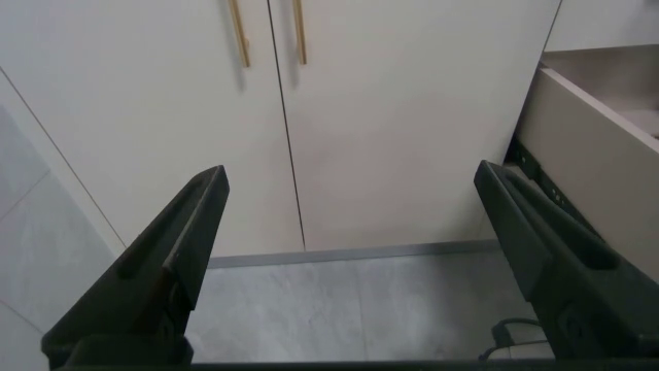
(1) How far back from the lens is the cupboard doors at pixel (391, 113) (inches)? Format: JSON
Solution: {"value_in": 21.6}
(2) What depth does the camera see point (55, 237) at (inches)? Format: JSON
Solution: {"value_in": 22.5}
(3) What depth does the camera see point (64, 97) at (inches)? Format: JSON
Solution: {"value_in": 19.4}
